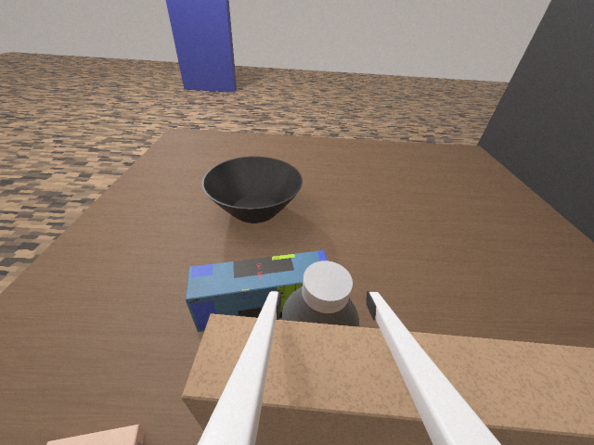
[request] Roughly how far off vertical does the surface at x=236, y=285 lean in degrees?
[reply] 90
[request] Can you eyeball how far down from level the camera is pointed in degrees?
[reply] 40
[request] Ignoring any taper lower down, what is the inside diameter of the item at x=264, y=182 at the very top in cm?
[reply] 14.1
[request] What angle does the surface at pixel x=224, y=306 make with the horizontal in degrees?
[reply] 90
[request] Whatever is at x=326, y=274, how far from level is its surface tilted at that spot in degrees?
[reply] 0
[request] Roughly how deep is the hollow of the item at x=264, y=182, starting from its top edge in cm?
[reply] 5.4
